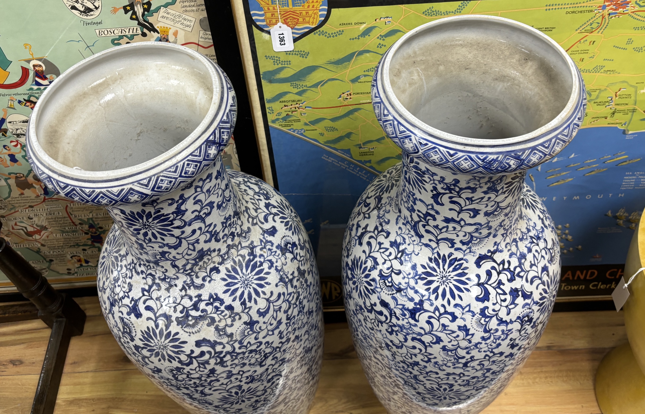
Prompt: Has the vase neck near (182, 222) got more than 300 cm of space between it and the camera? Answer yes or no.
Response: No.

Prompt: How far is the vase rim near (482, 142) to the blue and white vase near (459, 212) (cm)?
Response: Around 16.7 cm, point to point.

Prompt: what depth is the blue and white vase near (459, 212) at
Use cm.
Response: Roughly 110.7 cm.

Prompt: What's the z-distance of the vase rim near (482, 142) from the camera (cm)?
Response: 97.0 cm or so.

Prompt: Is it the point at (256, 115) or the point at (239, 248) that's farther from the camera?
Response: The farther one is the point at (256, 115).

